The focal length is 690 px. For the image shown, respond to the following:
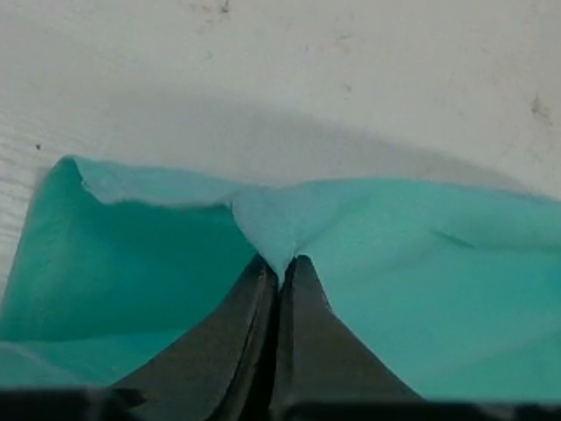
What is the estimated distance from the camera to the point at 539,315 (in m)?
0.365

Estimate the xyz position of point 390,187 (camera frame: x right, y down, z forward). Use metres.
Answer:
(0.051, -0.011, 0.317)

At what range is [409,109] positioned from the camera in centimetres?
32.8

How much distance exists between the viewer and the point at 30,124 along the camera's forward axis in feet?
0.799

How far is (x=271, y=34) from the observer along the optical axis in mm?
293

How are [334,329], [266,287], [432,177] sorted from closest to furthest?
[334,329]
[266,287]
[432,177]

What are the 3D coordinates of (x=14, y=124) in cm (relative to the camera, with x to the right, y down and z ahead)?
(-9.2, -3.0, 24.1)

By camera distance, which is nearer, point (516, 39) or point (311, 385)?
point (311, 385)

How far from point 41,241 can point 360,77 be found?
0.158 metres

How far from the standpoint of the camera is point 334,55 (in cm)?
30.9

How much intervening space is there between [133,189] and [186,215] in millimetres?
21

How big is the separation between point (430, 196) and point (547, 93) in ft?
0.361

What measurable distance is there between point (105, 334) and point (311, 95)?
0.133 m

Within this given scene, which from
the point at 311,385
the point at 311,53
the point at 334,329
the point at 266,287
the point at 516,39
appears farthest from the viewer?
the point at 516,39

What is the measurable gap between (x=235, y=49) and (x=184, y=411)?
232mm

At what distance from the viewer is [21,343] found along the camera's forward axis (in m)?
0.236

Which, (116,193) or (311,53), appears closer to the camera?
(116,193)

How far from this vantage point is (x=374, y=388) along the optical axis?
3.07 inches

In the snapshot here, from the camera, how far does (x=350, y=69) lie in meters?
0.313

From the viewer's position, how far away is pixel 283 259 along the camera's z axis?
14.0 centimetres

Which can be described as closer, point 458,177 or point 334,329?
point 334,329

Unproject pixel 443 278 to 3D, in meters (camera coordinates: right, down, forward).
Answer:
(0.080, 0.033, 0.335)

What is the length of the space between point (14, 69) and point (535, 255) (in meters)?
0.274
